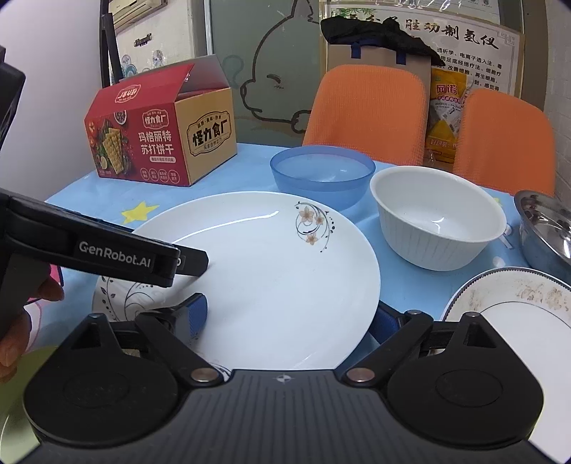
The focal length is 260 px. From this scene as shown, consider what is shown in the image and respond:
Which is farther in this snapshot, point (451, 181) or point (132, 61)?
point (132, 61)

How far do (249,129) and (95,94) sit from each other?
110.8cm

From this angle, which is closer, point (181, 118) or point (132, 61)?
point (181, 118)

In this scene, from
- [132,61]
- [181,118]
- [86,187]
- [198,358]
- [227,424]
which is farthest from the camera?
[132,61]

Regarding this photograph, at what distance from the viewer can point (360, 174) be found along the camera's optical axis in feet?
0.871

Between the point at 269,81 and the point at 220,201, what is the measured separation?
1.351m

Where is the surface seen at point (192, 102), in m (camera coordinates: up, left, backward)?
(0.156, 0.112, -0.281)

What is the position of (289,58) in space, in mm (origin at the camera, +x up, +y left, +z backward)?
(905, -21, -1175)

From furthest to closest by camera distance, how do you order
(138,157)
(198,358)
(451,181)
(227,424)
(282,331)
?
(138,157) → (451,181) → (282,331) → (198,358) → (227,424)

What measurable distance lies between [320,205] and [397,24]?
112.8 cm

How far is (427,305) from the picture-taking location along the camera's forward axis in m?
0.157

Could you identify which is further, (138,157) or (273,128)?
(273,128)

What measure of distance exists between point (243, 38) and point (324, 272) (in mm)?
1551

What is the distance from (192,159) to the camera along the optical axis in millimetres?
307

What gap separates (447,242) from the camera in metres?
0.141

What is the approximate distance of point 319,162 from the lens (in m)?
0.296

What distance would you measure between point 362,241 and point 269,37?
1446 millimetres

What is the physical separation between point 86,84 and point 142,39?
5.479 ft

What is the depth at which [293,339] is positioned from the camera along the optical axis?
128 millimetres

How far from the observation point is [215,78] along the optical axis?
0.327m

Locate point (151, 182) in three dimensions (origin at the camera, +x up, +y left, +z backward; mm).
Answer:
(69, 188, -335)

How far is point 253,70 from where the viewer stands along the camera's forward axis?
1300 millimetres

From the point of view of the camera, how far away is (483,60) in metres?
0.719
